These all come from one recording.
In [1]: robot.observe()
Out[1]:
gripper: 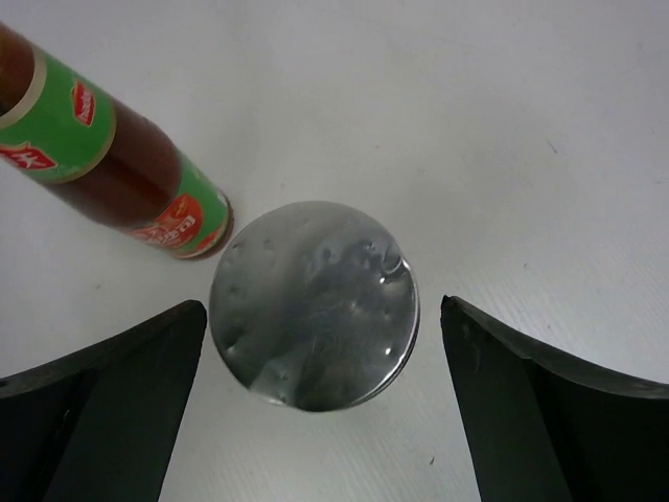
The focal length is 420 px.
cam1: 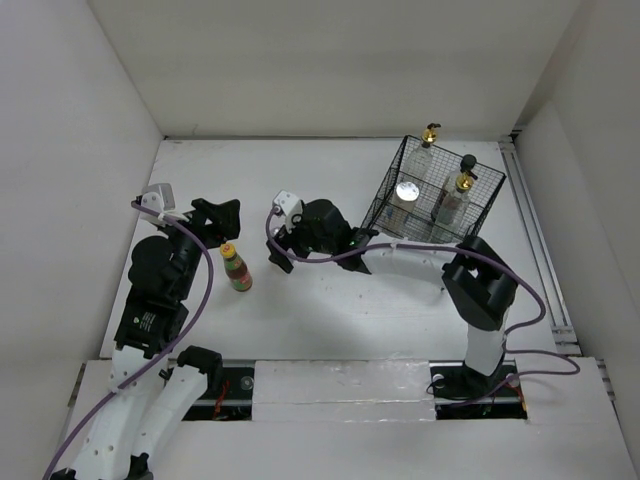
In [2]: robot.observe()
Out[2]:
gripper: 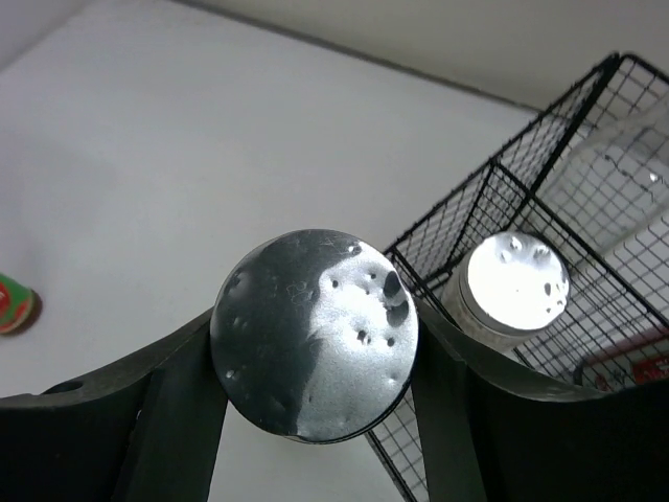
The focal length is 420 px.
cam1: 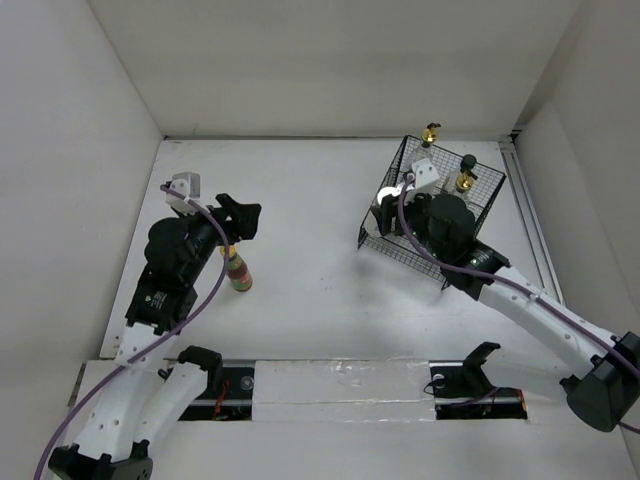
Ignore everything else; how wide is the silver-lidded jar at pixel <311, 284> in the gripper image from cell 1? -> I'd say 5.7 cm.
